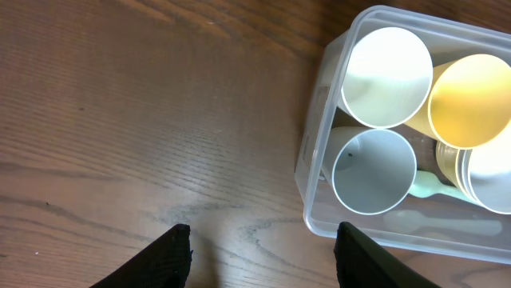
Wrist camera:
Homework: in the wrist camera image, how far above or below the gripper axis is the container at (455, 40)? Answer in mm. Up: 56 mm
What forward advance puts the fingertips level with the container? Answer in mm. Around 150 mm
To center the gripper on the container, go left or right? Right
